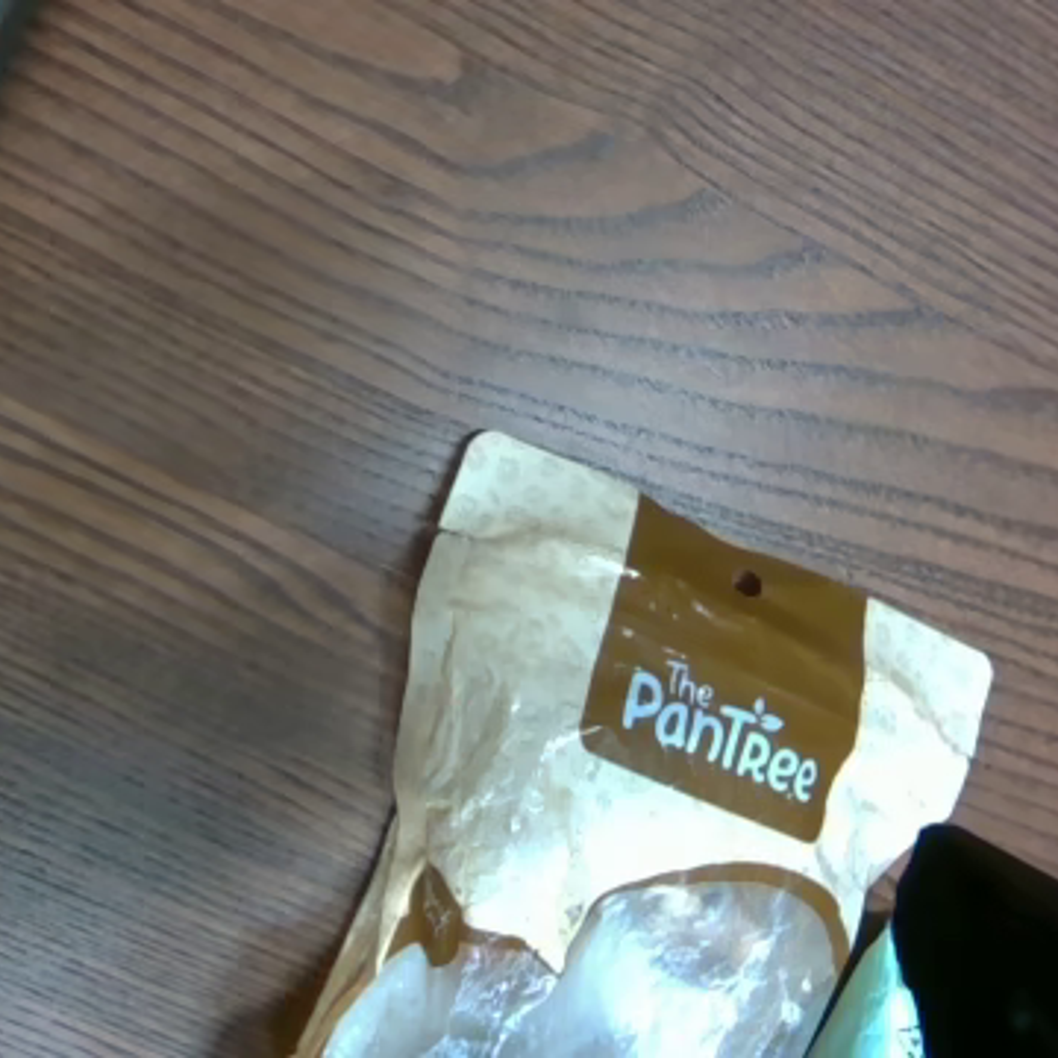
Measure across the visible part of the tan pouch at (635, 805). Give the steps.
Real span ~ 12.5 cm
Edge pixels: (397, 743), (880, 870)
Span in pixels = sqrt((880 - 397)**2 + (870 - 743)**2) = 499 px
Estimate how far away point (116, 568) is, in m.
0.23
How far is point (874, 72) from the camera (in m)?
0.24
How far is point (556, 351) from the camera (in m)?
0.24
